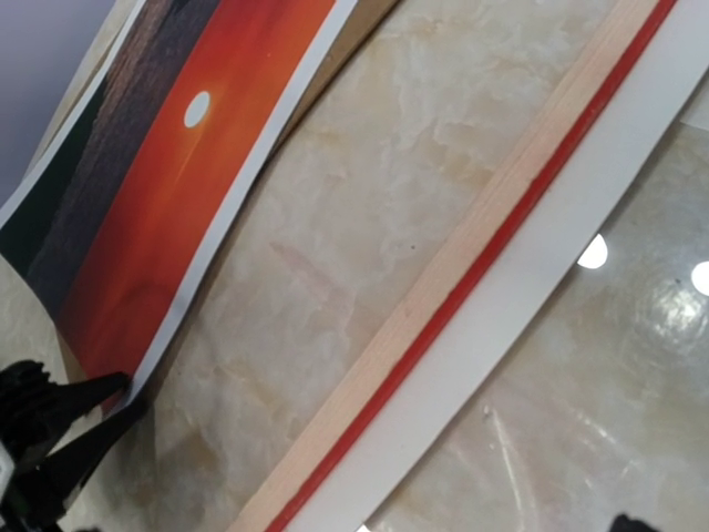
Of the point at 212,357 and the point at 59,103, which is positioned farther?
the point at 59,103

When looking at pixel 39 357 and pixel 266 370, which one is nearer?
pixel 266 370

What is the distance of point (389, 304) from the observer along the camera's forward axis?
241 mm

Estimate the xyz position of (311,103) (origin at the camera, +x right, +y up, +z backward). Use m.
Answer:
(-0.020, 0.089, -0.302)

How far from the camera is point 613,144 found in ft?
0.624

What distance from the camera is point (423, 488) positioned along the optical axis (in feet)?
0.685

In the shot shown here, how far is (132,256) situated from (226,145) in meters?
0.105

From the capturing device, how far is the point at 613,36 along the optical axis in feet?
0.614

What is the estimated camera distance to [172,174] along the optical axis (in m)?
0.363

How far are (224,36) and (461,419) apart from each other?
0.302 m

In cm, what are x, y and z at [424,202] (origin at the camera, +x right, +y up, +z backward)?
(3.3, 2.8, -24.3)

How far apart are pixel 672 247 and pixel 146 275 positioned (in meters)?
0.298

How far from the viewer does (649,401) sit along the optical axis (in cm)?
16.9

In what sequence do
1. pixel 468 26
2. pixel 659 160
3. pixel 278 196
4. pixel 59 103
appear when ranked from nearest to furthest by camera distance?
pixel 659 160, pixel 468 26, pixel 278 196, pixel 59 103

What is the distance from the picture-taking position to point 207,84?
36.7 cm

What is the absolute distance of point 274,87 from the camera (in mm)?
320

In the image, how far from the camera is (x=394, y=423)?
0.216 m

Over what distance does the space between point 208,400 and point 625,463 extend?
0.208m

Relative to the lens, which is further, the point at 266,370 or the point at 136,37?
the point at 136,37

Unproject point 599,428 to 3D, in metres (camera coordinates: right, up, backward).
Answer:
(0.084, -0.054, -0.177)

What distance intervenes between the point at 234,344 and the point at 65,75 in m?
0.459

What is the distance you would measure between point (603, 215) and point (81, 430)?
354 millimetres

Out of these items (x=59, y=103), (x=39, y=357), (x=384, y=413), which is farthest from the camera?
(x=59, y=103)
